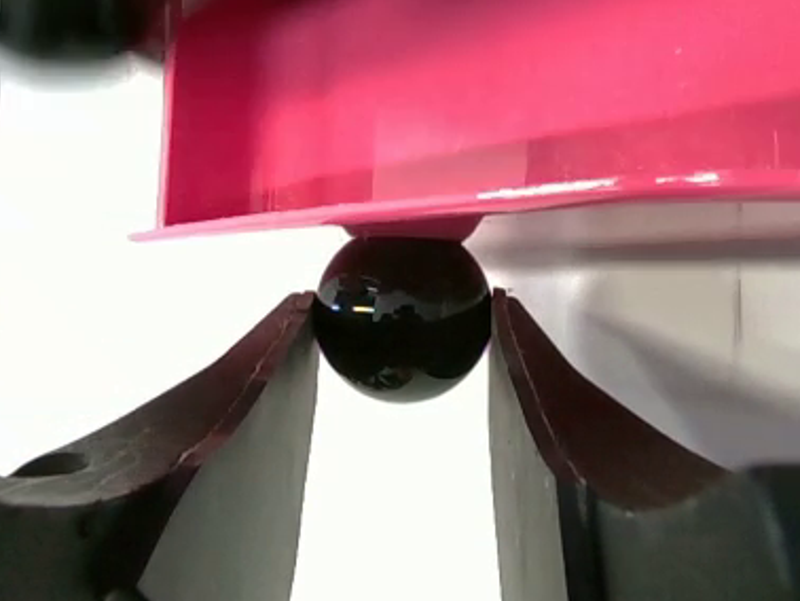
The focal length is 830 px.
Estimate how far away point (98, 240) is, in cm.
38.1
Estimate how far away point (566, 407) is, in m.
0.094
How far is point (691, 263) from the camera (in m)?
0.138
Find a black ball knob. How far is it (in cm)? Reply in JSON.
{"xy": [405, 305], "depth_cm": 13.5}
